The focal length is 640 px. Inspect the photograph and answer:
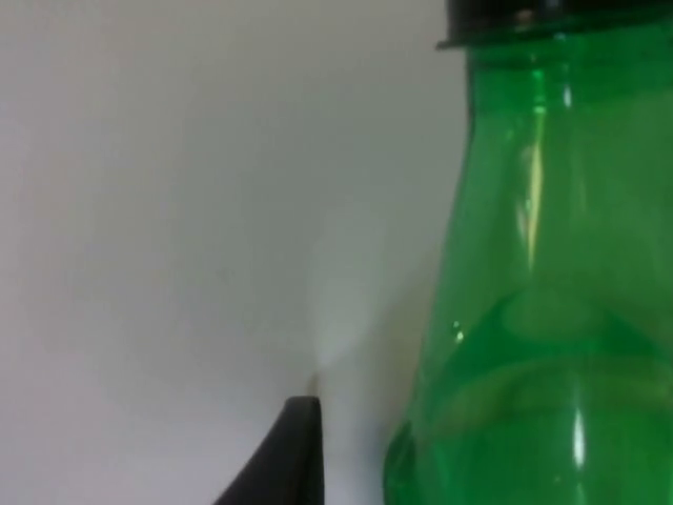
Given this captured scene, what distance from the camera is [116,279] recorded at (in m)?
0.120

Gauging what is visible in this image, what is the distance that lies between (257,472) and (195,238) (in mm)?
47

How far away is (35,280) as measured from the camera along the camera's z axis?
12.0cm

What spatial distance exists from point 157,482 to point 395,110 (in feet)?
0.286

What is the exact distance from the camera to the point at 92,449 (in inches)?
5.11

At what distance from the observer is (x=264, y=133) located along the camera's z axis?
11.3cm

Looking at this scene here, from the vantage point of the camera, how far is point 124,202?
116 millimetres

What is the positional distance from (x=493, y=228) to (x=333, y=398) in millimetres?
45

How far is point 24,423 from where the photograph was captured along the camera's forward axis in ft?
0.420

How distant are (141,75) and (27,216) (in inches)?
1.30

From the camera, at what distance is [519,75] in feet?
0.359

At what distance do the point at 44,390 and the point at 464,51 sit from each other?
100 millimetres

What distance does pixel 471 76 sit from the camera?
110mm

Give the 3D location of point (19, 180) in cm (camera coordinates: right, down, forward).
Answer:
(-5.7, -1.5, 11.5)

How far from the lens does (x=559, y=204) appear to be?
0.372ft

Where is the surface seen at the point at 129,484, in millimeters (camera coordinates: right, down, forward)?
(-43, 45, 132)

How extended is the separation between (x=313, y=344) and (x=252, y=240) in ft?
0.077

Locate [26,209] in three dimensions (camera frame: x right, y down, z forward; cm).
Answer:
(-5.6, -1.0, 11.6)
